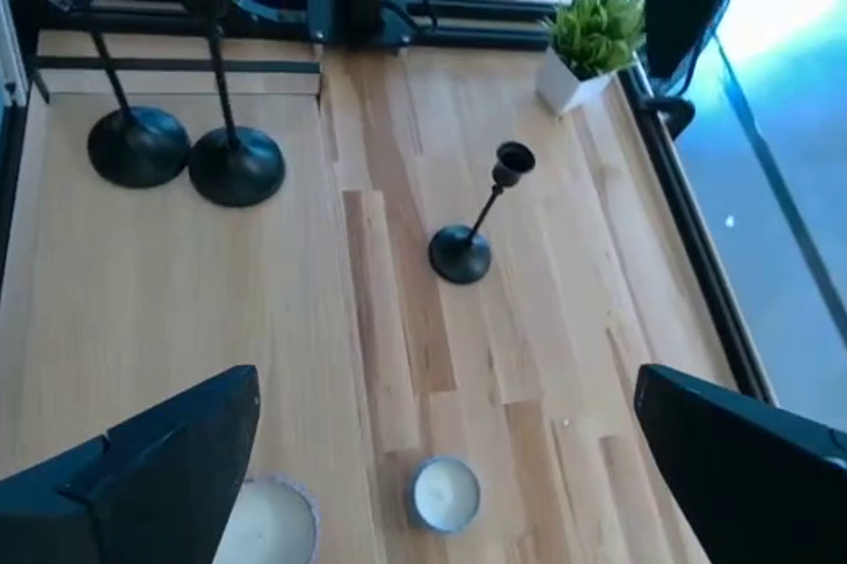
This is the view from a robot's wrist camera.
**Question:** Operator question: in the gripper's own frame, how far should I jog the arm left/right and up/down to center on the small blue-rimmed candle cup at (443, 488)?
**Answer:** right: 0.019m / down: 0.261m

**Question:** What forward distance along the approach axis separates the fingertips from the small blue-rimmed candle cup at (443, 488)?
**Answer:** 0.270m

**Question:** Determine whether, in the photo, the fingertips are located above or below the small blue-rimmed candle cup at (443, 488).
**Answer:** above

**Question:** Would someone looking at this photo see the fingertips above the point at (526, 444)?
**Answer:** yes

